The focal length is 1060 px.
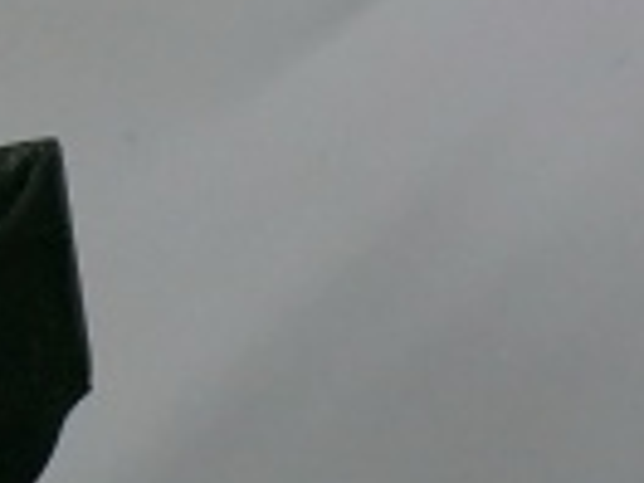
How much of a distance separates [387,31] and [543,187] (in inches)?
2.22

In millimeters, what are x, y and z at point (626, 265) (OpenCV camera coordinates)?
(59, 5, 199)

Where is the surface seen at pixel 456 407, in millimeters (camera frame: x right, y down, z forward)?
(25, 30, 195)

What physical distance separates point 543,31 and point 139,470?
123 millimetres

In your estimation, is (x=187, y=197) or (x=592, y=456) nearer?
(x=592, y=456)

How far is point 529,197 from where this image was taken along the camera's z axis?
0.212m

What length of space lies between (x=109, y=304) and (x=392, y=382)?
0.062 metres

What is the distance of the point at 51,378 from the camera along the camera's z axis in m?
0.094

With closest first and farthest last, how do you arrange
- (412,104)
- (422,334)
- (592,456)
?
(592,456) < (422,334) < (412,104)

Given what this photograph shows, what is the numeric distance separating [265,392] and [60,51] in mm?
107

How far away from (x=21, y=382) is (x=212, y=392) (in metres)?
0.122

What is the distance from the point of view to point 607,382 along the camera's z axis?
18.9cm

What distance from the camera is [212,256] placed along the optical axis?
0.226 m

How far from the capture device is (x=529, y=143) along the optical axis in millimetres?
218

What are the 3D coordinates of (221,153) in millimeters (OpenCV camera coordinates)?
(-21, -19, 238)

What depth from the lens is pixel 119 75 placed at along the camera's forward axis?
0.257 meters

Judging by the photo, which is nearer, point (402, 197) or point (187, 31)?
point (402, 197)

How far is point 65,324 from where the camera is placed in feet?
0.315

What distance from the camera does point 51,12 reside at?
0.273m

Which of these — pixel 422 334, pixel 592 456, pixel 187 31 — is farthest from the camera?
pixel 187 31

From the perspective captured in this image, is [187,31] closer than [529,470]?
No

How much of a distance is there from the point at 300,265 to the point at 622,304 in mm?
65

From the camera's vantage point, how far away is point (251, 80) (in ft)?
0.805
